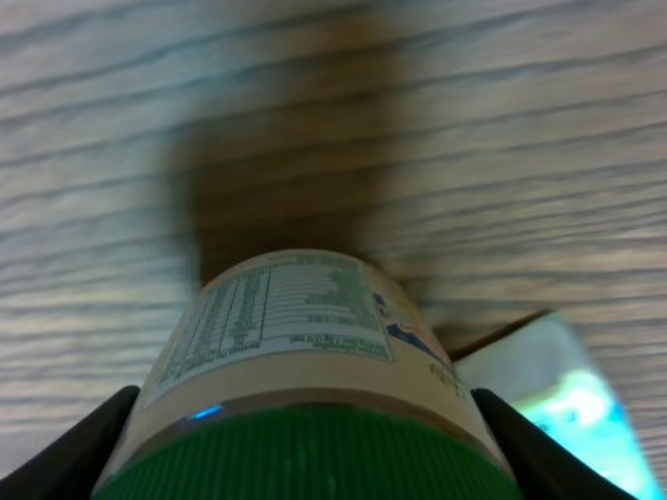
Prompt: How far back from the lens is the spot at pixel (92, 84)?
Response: ~9.8 centimetres

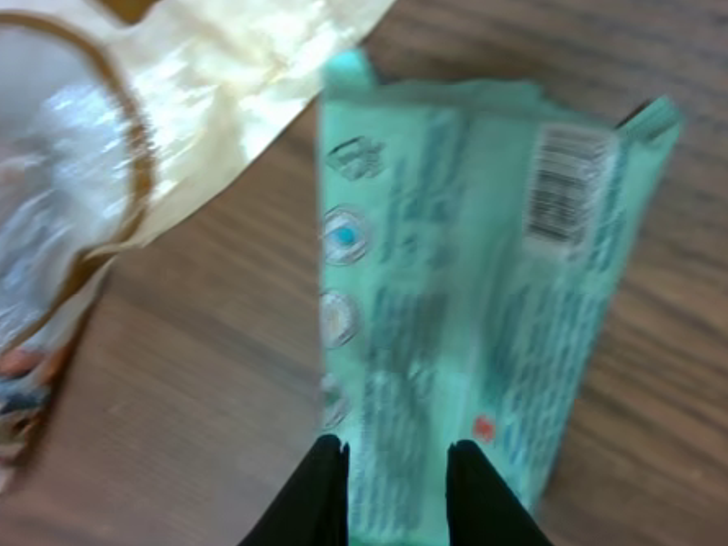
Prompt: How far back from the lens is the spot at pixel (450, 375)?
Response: ~12.7 centimetres

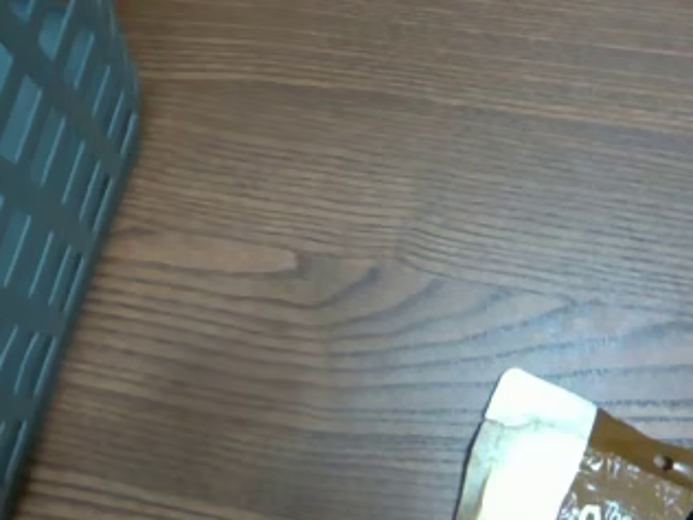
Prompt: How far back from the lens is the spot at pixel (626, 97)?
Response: ~36.3 centimetres

